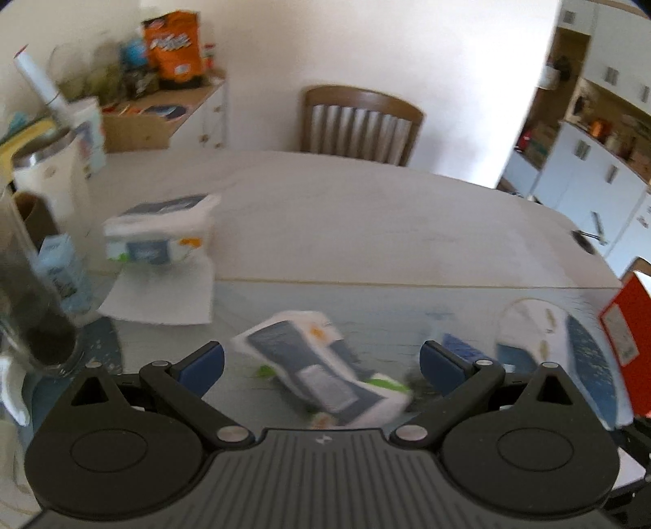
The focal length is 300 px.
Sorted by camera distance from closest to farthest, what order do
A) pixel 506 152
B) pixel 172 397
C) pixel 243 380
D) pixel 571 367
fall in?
pixel 172 397, pixel 243 380, pixel 571 367, pixel 506 152

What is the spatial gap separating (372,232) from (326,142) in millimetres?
843

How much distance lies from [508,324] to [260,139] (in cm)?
107.9

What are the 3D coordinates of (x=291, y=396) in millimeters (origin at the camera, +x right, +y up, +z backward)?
(-24, -97, -223)

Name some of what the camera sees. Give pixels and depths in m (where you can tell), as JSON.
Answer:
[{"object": "glass", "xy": [28, 300]}, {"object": "wooden chair", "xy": [358, 122], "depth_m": 1.064}]

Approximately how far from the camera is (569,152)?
1740 mm

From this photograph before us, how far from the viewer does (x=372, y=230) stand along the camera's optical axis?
0.39 meters

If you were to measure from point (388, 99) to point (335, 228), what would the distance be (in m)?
0.85

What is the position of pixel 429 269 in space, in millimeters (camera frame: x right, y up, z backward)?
(130, 3, -357)

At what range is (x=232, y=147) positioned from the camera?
1103 millimetres

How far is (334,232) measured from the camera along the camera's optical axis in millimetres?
375

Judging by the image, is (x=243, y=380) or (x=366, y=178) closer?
(x=243, y=380)

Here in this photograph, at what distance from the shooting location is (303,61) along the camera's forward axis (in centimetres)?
89.0

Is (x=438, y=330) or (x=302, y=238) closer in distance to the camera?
(x=438, y=330)

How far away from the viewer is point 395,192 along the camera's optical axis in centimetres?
47.7

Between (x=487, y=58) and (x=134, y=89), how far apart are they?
4.163 feet

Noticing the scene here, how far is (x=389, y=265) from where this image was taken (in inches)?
13.78

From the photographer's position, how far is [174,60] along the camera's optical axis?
65.1cm
